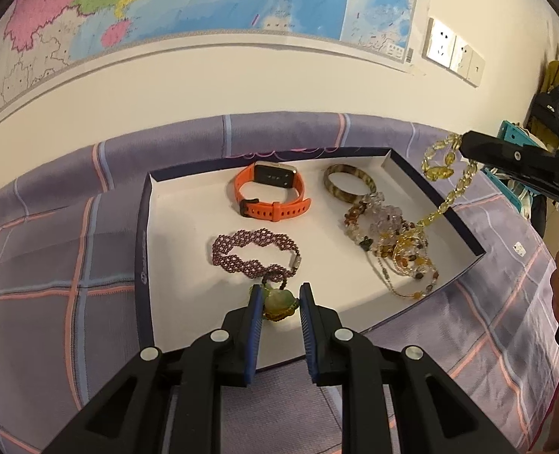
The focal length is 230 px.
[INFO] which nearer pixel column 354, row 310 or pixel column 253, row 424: pixel column 253, row 424
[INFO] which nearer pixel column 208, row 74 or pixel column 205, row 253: pixel column 205, row 253
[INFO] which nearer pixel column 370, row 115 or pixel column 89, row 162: pixel column 89, row 162
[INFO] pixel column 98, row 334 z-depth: 4.6 inches
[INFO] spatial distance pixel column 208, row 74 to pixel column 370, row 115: 10.1 inches
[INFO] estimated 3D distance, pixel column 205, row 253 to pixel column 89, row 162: 8.1 inches
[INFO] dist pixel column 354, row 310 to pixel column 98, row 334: 7.5 inches
